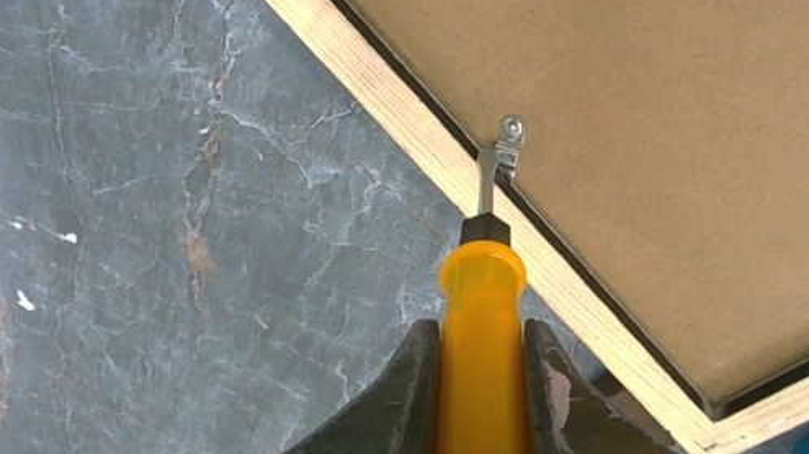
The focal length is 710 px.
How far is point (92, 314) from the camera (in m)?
0.30
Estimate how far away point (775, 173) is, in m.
0.20
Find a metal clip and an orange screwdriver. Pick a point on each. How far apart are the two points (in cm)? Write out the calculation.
Metal clip: at (502, 147), depth ~ 21.7 cm
Orange screwdriver: at (482, 400), depth ~ 11.4 cm
Gap in the image plane ~ 5.6 cm
Depth gap = 21.7 - 11.4 = 10.3 cm
Straight-line distance = sqrt(gap in the image plane**2 + depth gap**2) = sqrt(5.6**2 + 10.3**2) = 11.7 cm
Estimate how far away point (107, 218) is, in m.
0.28
